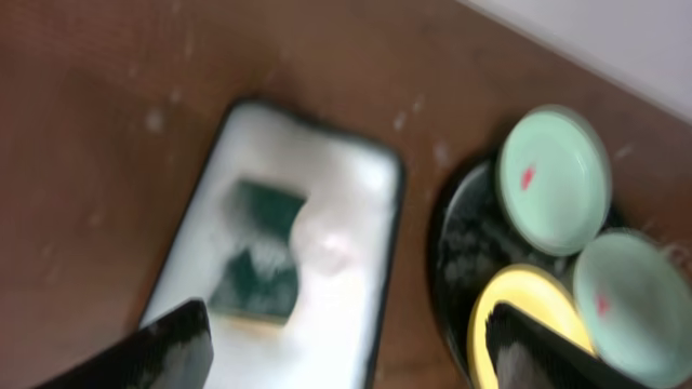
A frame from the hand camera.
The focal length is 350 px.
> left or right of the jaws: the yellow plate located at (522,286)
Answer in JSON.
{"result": "right"}
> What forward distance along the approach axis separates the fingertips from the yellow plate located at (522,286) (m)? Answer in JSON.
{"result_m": 0.254}
